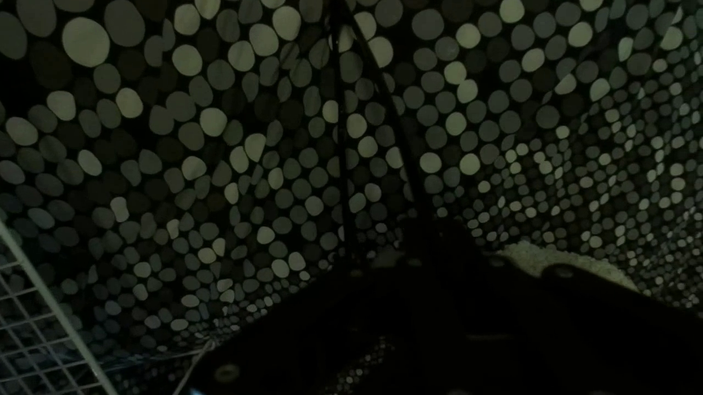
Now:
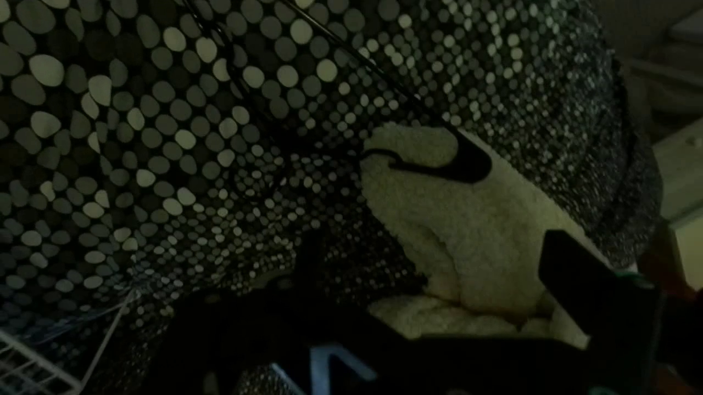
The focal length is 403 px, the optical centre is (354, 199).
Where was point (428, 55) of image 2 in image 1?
[578, 168]
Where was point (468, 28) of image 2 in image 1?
[628, 149]
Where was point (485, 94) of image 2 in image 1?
[634, 219]
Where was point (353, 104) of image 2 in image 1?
[490, 204]
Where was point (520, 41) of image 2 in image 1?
[684, 172]
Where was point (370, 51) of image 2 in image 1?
[518, 155]
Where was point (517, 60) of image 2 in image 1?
[677, 191]
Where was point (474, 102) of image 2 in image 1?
[621, 226]
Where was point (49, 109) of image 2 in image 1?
[201, 155]
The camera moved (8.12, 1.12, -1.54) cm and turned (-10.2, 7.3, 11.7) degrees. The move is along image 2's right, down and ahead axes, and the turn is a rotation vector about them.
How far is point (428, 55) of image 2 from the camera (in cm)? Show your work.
In image 1: (578, 168)
Lens distortion: small
Corrected for the turn = (578, 168) rotated by (10.2, -7.3, -11.7) degrees = (505, 59)
Disparity in x = 505 - 428 = 77 px
Pixels from centre = 505 - 354 = 151 px
Depth = (focal length × move right - pixels from centre × move ahead) / disparity = (403 × 8.12 - 151 × (-1.54)) / 77 = (3272.36 - (-232.54)) / 77 = 3504.9 / 77 = 45.5 cm
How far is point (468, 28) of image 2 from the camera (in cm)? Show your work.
In image 1: (628, 149)
Lens distortion: small
Corrected for the turn = (628, 149) rotated by (10.2, -7.3, -11.7) degrees = (548, 31)
Disparity in x = 548 - 468 = 80 px
Pixels from centre = 548 - 354 = 194 px
Depth = (focal length × move right - pixels from centre × move ahead) / disparity = (403 × 8.12 - 194 × (-1.54)) / 80 = (3272.36 - (-298.76)) / 80 = 3571.12 / 80 = 44.6 cm
